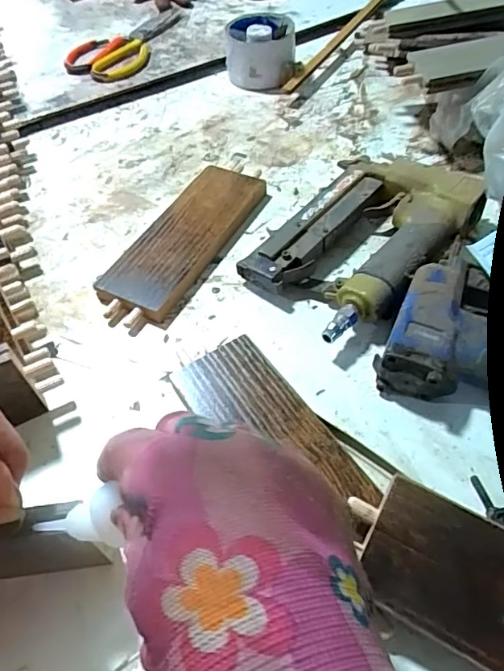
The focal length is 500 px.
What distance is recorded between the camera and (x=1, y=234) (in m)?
0.424

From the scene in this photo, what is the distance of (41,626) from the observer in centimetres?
26.9

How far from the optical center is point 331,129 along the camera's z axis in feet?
1.810

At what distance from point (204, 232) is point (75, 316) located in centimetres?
13.1

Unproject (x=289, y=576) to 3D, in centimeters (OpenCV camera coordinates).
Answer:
(1.0, 6.7, 13.8)

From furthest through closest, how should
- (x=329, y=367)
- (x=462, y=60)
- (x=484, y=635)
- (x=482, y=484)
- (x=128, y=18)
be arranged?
(x=128, y=18) → (x=462, y=60) → (x=329, y=367) → (x=482, y=484) → (x=484, y=635)

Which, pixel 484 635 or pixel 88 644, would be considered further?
pixel 88 644

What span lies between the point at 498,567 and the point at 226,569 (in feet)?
0.585

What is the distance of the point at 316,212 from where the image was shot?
42.6 centimetres

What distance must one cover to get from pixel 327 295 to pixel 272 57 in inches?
14.13

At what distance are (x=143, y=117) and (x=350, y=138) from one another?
247mm

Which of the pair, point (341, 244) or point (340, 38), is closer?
point (341, 244)

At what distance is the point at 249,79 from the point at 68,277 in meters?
0.355

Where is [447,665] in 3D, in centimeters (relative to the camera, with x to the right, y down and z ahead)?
(9.8, 16.6, 25.0)

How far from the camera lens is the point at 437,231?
400mm

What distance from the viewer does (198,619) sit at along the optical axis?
0.429ft

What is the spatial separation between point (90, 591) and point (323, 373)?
202 millimetres

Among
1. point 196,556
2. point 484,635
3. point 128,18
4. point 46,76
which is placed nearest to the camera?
point 196,556

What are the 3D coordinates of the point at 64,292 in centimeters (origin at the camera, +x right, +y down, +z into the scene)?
(-16.0, -3.7, 42.2)

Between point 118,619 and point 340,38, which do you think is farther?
point 340,38

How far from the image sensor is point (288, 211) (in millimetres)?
474

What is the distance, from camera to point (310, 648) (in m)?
0.127

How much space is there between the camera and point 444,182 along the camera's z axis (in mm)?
424
